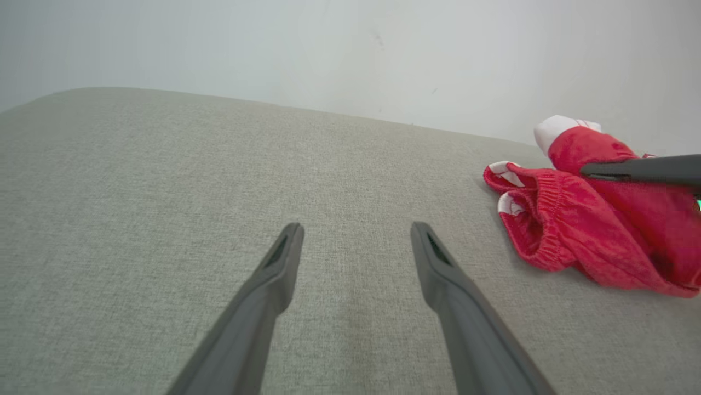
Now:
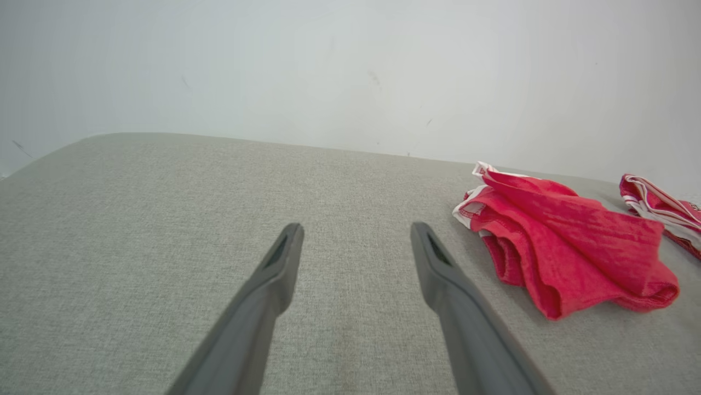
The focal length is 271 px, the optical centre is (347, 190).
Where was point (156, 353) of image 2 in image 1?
[107, 343]
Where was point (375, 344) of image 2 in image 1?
[371, 338]
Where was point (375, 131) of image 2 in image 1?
[377, 98]
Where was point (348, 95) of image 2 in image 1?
[348, 55]
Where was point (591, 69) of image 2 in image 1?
[613, 40]
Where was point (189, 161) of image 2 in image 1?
[165, 118]
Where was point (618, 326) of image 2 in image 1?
[640, 320]
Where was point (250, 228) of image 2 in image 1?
[229, 196]
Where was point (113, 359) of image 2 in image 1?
[56, 348]
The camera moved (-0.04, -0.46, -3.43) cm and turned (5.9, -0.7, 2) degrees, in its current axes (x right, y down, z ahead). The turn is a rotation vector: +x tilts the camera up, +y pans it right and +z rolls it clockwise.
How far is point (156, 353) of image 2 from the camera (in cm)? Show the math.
In image 1: (107, 343)
Lens distortion: too large to triangulate
Depth by eye ~ 14.8 cm
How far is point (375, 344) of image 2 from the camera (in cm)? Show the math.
In image 1: (371, 338)
Lens distortion: small
Corrected for the turn = (371, 338) rotated by (-5.9, 0.7, -2) degrees = (382, 376)
Shift in y = 376 - 344 = 32 px
Pixels from centre = 376 - 190 = 186 px
Depth = (focal length * move down - pixels from centre * move ahead) / shift = (271 * (-0.46) - 186 * (-3.43)) / 32 = (-124.66 - (-637.98)) / 32 = 513.32 / 32 = 16.0 cm
